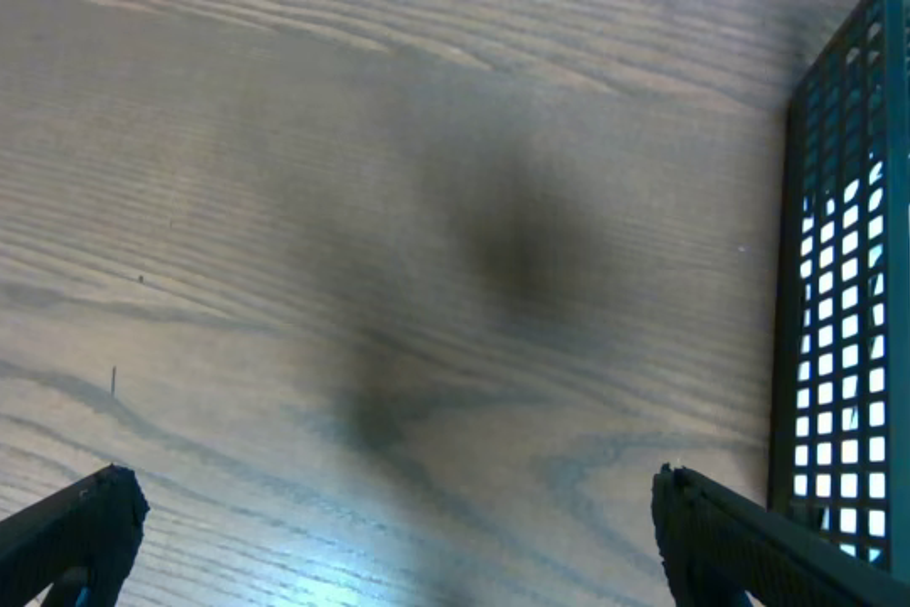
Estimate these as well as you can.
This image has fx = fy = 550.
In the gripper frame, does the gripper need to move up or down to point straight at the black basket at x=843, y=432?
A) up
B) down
B
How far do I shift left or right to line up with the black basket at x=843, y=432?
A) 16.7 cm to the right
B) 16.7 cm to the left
A
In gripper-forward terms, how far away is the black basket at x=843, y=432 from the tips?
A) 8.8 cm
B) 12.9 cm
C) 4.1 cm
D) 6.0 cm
A
